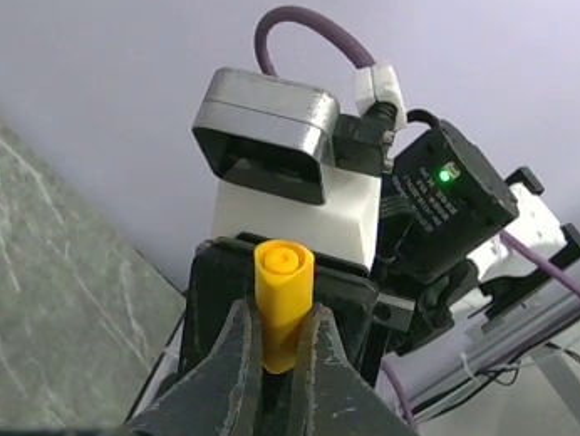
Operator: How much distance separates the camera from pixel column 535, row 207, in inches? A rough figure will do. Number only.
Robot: 20
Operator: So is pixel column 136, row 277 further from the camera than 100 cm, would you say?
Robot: No.
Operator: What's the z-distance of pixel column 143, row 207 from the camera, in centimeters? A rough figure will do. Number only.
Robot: 79
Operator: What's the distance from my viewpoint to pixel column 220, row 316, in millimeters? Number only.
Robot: 214
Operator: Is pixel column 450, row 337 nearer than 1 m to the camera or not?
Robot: Yes.
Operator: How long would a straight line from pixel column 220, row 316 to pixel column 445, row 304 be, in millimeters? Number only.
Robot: 170
